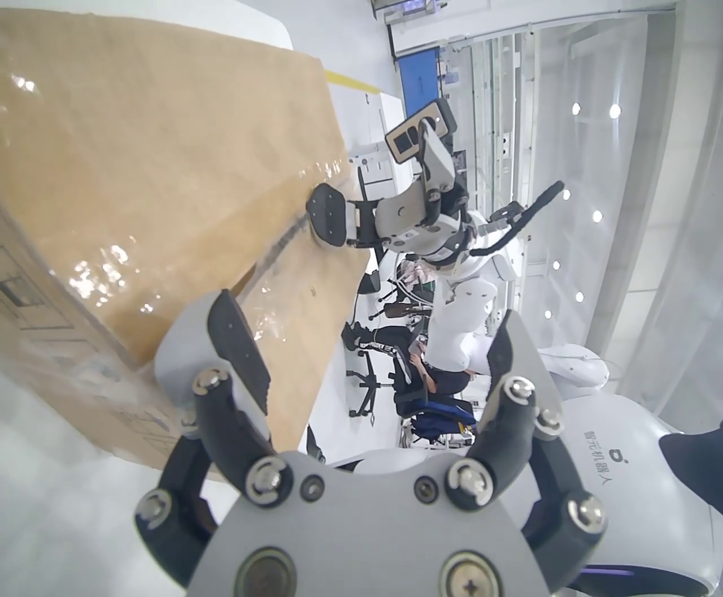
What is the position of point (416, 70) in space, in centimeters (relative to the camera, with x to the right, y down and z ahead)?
(91.9, -445.4, 509.3)

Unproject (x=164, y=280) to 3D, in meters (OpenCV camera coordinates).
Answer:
(-0.083, -0.007, 0.107)

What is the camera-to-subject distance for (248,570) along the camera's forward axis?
0.145 ft

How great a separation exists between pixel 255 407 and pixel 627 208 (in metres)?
6.408

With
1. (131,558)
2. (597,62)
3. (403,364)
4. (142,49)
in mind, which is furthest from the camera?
(597,62)

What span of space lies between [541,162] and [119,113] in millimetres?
7033

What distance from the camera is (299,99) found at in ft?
0.721

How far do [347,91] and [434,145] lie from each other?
3.438 m

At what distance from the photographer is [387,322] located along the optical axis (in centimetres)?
330.2

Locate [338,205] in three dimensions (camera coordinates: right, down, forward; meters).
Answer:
(-0.029, -0.089, 0.258)

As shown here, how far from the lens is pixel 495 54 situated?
480.6 centimetres

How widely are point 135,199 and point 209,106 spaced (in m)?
0.070

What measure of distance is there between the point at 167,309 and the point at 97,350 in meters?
0.026

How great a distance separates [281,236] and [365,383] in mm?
2414

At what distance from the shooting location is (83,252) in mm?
80

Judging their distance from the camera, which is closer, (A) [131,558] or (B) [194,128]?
(B) [194,128]

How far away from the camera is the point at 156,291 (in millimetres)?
104

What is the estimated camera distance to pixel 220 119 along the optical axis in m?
0.137

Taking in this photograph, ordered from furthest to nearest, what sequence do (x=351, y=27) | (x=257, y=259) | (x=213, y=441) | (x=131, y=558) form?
(x=351, y=27), (x=131, y=558), (x=257, y=259), (x=213, y=441)

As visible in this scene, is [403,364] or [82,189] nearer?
[82,189]

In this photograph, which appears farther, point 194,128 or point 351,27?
point 351,27

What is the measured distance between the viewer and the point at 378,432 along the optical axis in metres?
2.948

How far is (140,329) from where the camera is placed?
0.316ft
